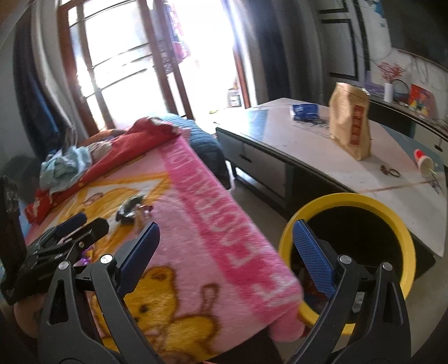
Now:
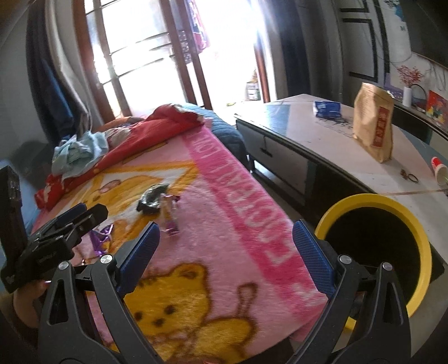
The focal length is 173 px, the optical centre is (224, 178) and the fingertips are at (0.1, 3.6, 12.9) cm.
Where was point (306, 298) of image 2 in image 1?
[266, 298]
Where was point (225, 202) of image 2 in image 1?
[193, 209]
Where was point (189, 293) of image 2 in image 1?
[160, 293]
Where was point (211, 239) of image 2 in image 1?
[179, 244]
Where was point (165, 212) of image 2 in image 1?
[138, 221]
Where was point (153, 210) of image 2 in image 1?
[130, 220]
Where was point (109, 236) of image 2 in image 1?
[93, 245]
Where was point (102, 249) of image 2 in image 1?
[86, 257]
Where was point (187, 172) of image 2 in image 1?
[161, 183]
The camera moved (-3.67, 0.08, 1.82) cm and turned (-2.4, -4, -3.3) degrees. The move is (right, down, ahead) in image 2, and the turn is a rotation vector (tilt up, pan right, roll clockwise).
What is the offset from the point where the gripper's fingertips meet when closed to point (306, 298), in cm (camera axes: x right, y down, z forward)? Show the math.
In image 1: (266, 298)
Lens distortion: too large to triangulate
Estimated depth ≈ 13.3 cm
Right of the camera ≈ 8.6 cm
Down from the camera ≈ 12.5 cm
Offset = (right, down, depth) - fingertips = (8.6, 12.5, 13.3) - (0.1, 3.6, 12.9) = (8.5, 8.9, 0.4) cm
Between the fingers? no
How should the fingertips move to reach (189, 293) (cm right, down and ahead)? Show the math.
In image 1: (160, 293)
Lens distortion: too large to triangulate
Estimated depth ≈ 16.4 cm
Right of the camera ≈ -3.9 cm
Down from the camera ≈ 13.2 cm
Offset = (right, down, depth) - fingertips = (-3.9, 13.2, 16.4) - (0.1, 3.6, 12.9) = (-4.0, 9.6, 3.5) cm
Between the fingers? no
